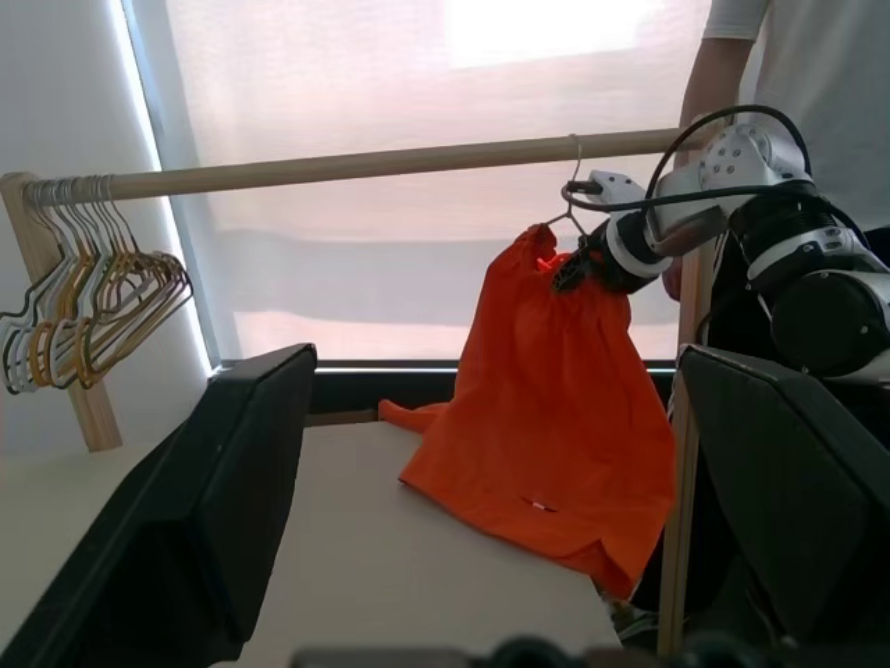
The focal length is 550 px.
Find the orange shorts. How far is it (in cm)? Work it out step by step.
Position in the image: (556, 404)
Opposite edges: (465, 345), (668, 508)
Apparent size = √((668 − 465)² + (508 − 345)²) = 260 px
Physical size ≈ 25.9 cm
Depth = focal length × physical size / apparent size = 550 × 25.9 / 260 = 54.8 cm
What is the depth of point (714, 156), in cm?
39.4
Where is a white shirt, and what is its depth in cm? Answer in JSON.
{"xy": [807, 56], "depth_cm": 61.1}
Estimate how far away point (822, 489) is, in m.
0.067
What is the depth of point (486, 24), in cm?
105.5
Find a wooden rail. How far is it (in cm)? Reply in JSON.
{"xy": [346, 164], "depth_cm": 59.6}
